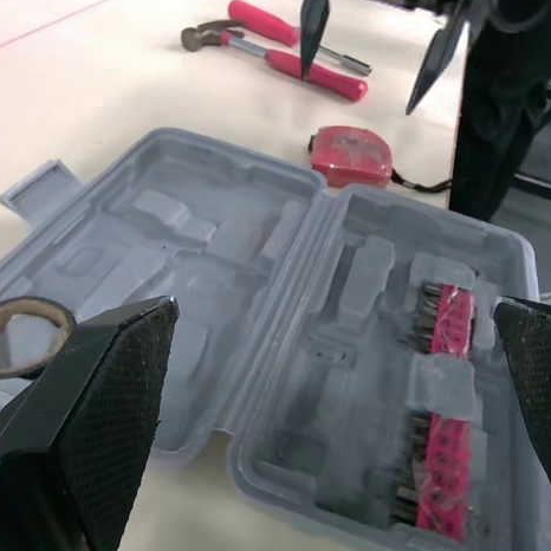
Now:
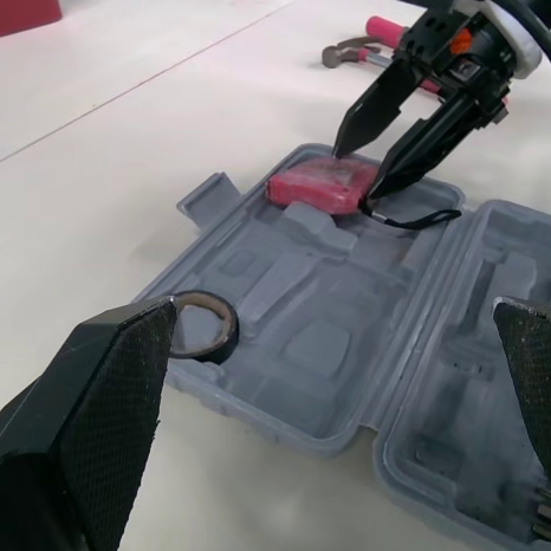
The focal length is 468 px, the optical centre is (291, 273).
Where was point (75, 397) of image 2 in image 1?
on the gripper
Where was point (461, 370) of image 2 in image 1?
[325, 359]
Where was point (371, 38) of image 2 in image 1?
[234, 21]
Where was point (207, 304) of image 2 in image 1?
[40, 311]
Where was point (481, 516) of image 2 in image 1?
[344, 507]
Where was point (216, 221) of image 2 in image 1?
[52, 215]
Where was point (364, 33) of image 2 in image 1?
[226, 16]
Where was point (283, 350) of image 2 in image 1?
hidden
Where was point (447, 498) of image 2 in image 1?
[306, 496]
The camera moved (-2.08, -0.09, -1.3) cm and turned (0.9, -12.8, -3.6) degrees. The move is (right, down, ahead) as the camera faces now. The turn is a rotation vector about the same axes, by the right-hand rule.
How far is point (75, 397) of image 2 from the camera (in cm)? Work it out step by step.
In image 1: it moves with the camera, so can't triangulate
Depth by eye ≈ 6.1 cm
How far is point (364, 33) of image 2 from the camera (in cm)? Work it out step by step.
In image 1: (226, 16)
Lens distortion: small
Without the rotation = (226, 16) rotated by (-0.9, 12.8, 3.6) degrees = (347, 26)
Shift in x = 347 - 364 = -17 px
Pixels from centre = 347 - 291 = 56 px
Depth = (focal length * move right - pixels from centre * move ahead) / shift = (468 * (-2.08) - 56 * (-1.3)) / (-17) = (-973.44 - (-72.8)) / (-17) = -900.64 / (-17) = 53.0 cm
